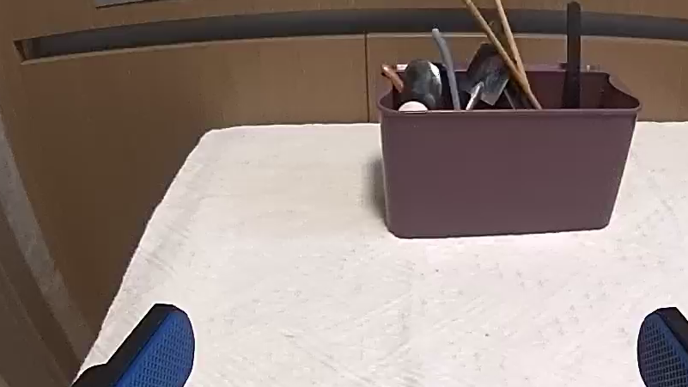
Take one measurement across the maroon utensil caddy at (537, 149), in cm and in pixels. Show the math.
Actual size ≈ 17.9 cm
Endpoints: (382, 160), (630, 144)
Apparent size = √((630 − 382)² + (160 − 144)²) = 249 px
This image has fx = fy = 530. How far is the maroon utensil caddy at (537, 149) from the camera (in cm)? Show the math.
Depth = focal length × actual size / apparent size = 530 × 17.9 / 249 = 38.1 cm
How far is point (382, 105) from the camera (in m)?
0.36
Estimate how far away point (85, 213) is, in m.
0.63
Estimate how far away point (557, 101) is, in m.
0.42
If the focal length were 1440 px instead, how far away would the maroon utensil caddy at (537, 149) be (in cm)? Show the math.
Depth = focal length × actual size / apparent size = 1440 × 17.9 / 249 = 103.5 cm
